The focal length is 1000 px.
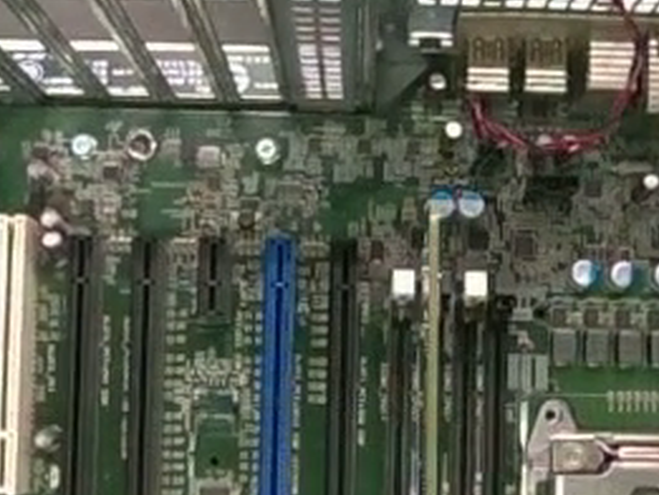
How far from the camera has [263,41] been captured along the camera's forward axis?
270 millimetres

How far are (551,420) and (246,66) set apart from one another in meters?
0.143

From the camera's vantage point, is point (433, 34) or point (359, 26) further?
point (433, 34)

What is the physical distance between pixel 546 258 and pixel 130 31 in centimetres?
14.5

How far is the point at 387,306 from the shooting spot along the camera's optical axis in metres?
0.318

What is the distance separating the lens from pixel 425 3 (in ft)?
0.958

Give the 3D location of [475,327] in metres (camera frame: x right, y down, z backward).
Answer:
(0.047, 0.025, -0.314)

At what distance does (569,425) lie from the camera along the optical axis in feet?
1.016

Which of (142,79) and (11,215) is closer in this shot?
(142,79)

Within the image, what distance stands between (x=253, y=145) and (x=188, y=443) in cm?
9.8

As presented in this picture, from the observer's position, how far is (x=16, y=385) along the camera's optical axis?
30.4 cm

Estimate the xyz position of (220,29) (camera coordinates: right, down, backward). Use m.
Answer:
(-0.027, -0.055, -0.262)

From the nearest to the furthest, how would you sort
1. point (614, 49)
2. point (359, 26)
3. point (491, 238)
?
point (359, 26) < point (614, 49) < point (491, 238)

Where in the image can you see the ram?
(433, 481)

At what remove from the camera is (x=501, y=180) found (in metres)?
0.324

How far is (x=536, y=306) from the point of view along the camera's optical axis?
0.318m

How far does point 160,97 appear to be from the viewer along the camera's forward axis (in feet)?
1.063

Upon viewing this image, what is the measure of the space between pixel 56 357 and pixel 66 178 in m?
0.058
